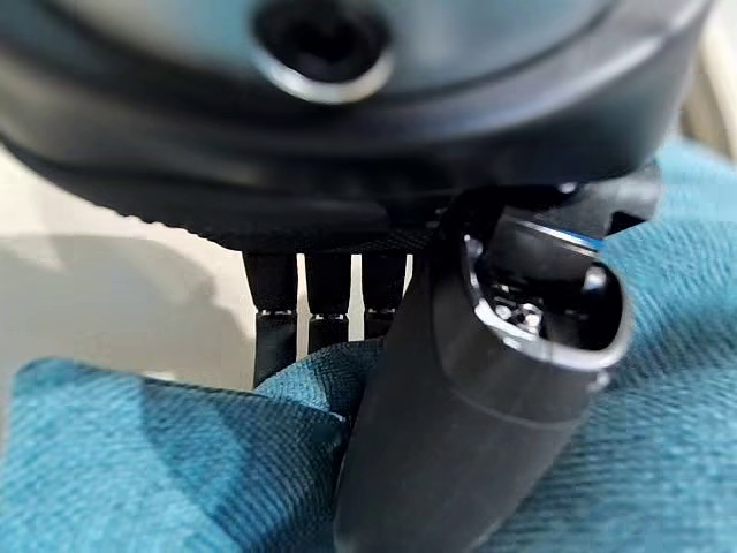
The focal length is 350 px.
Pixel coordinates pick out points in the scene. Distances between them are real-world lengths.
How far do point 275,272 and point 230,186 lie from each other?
0.064 m

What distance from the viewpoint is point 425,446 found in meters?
0.074

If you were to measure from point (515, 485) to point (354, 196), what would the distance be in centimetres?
7.1

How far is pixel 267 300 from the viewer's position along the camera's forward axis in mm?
133

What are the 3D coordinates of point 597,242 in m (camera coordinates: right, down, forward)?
(0.040, -0.009, 0.065)

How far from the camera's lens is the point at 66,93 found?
0.048 m

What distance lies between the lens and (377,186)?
6.1 centimetres

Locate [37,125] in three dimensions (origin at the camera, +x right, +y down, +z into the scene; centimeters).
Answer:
(-5.2, -2.5, 5.2)

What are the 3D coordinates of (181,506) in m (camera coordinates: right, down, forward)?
(-0.041, 0.043, 0.069)

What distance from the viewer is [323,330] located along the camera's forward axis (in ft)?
0.466

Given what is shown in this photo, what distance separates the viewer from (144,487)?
0.068m

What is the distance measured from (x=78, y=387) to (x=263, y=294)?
0.216 feet

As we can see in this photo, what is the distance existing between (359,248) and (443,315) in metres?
0.030

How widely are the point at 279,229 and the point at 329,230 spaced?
0.011 m

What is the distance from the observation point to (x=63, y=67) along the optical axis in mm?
45

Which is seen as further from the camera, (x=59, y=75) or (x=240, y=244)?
(x=240, y=244)

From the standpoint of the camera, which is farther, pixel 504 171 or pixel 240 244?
pixel 240 244

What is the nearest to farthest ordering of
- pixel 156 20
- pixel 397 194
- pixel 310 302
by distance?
pixel 156 20, pixel 397 194, pixel 310 302

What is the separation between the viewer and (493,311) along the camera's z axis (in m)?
0.062

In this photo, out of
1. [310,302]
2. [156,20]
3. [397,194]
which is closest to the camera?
[156,20]

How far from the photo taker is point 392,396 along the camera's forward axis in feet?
0.263

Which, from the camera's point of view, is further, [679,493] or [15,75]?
[679,493]

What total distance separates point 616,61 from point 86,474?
0.107 meters
